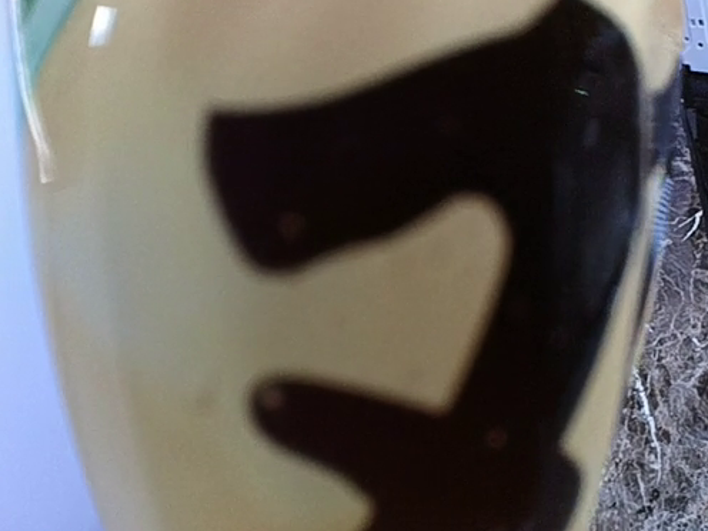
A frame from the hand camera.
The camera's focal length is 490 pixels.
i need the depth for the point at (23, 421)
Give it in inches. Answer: The camera is 20.4 inches from the point at (23, 421).
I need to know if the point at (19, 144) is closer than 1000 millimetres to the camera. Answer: Yes
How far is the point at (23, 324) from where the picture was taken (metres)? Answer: Looks like 0.538 metres.
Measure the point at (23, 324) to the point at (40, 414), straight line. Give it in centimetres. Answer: Somewhere around 12.1 centimetres.
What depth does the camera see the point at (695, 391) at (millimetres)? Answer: 368 millimetres, roughly.
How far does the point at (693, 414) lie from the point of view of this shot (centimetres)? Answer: The depth is 35.6 centimetres.
